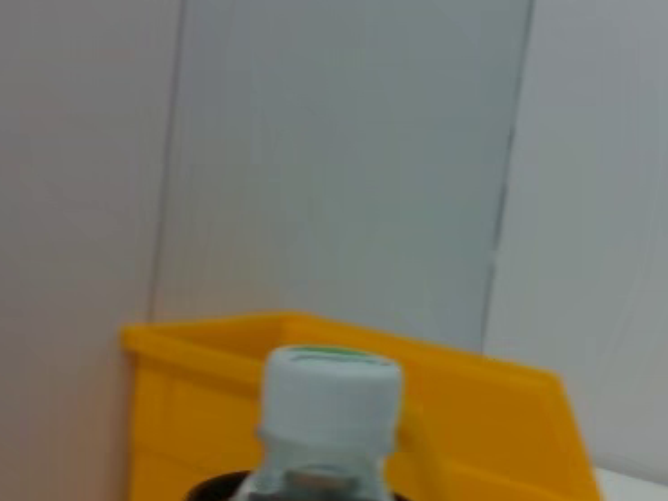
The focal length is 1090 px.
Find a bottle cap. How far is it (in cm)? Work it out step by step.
Position in the image: (326, 395)
Opposite edges: (264, 389), (398, 404)
Apparent span = sqrt((398 - 264)^2 + (404 - 389)^2) = 135 px
Real span: about 3.0 cm
Depth = focal length * real span / apparent span = 1090 * 3.0 / 135 = 24.2 cm
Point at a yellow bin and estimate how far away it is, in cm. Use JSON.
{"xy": [492, 458], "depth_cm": 58.8}
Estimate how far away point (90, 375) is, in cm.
54.0
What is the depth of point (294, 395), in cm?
23.4
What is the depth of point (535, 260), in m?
0.89
